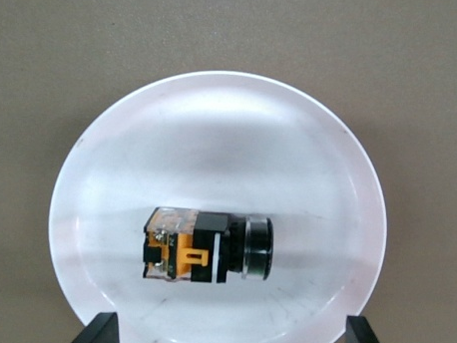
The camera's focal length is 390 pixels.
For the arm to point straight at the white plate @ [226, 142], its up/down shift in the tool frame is 3.0 inches up.
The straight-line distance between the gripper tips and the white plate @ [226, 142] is 3.9 inches.
